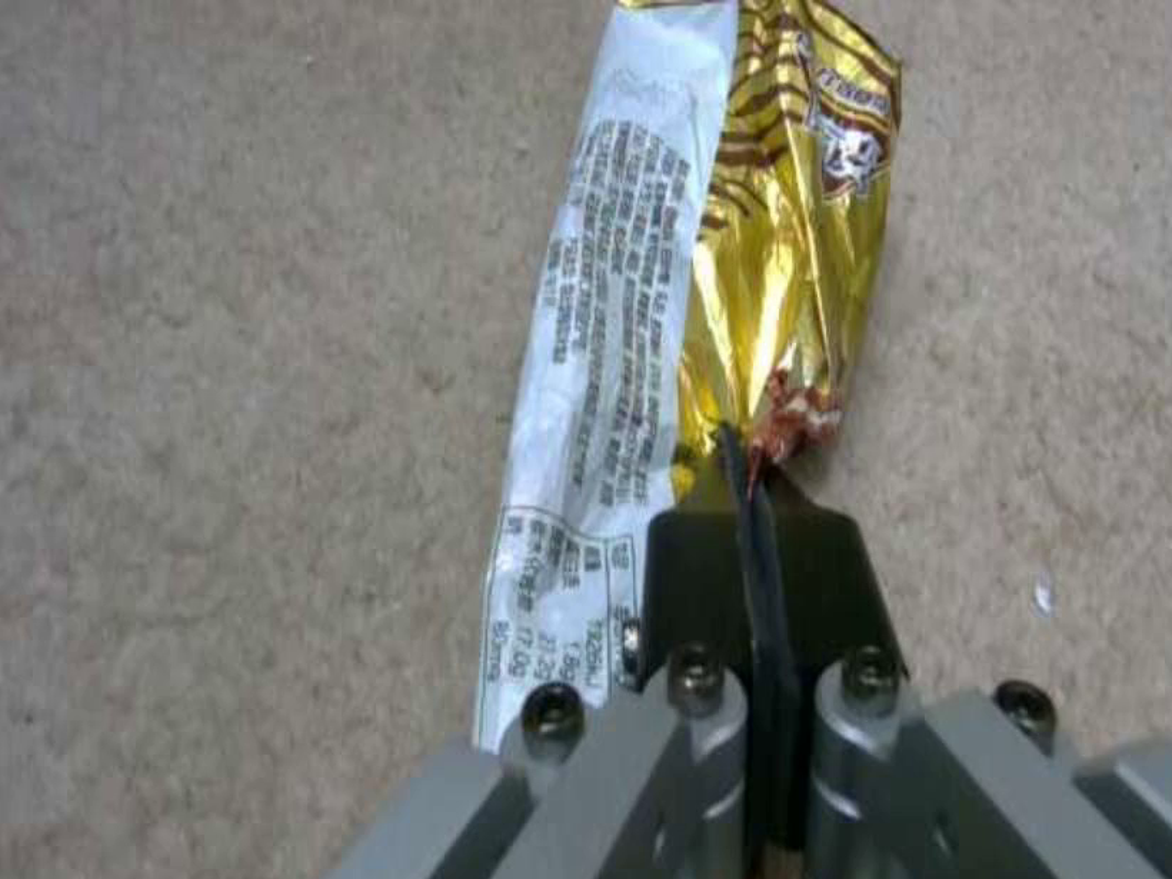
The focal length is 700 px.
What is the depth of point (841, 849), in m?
0.10
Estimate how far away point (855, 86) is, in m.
0.16
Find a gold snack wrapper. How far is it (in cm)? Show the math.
Location: (792, 233)
Edge pixels: (698, 238), (875, 272)
Apparent span = sqrt((875 - 698)^2 + (272 - 238)^2) = 180 px
Physical span ≈ 4.1 cm
Depth = focal length * physical span / apparent span = 700 * 4.1 / 180 = 15.9 cm
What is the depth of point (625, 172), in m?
0.16
